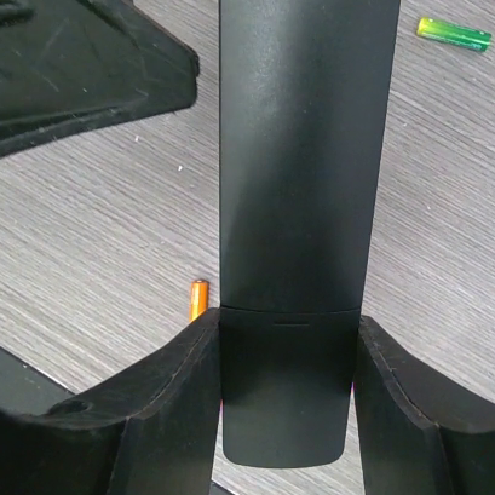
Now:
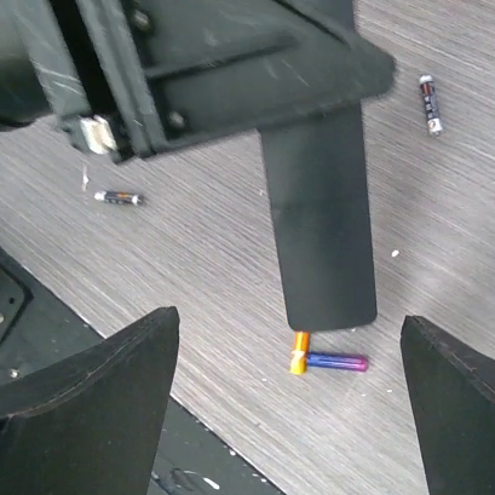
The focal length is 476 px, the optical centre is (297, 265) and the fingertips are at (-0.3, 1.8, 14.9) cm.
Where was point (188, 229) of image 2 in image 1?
[50, 185]
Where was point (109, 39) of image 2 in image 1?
out of view
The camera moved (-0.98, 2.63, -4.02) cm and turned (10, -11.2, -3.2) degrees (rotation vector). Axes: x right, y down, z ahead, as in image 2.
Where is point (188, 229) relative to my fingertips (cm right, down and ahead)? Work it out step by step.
Match in image 1: (50, 185)
Lens distortion: small
Without the rotation = (50, 185) rotated by (-10, 11.2, 3.2) degrees = (163, 262)
Disparity in y = 262 - 229 = 33 px
Pixels from centre = 262 - 265 = -3 px
Depth = (focal length * move down - pixels from centre * move ahead) / disparity = (476 * 2.63 - (-3) * (-4.02)) / 33 = (1251.88 - 12.06) / 33 = 1239.82 / 33 = 37.6 cm
Right of the camera = (x - centre x) * depth / focal length = (188 - 297) * 37.6 / 476 = -8.6 cm
Down from the camera = (y - centre y) * depth / focal length = (229 - 265) * 37.6 / 476 = -2.8 cm
Offset = (right, down, depth) - fingertips = (-8.6, -2.8, 37.6) - (-0.3, 1.8, 14.9) = (-8.3, -4.6, 22.7) cm
Is that point where the fingertips would close? no
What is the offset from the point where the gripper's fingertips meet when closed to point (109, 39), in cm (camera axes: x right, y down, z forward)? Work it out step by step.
Match in image 1: out of view, so can't triangulate
Depth ~ 13.2 cm
Right of the camera ~ -5.3 cm
Down from the camera ~ -6.4 cm
Offset = (right, down, depth) - fingertips = (-5.3, -6.4, 13.2) - (-0.3, 1.8, 14.9) = (-5.0, -8.2, -1.7) cm
Is that point where the fingertips would close? no
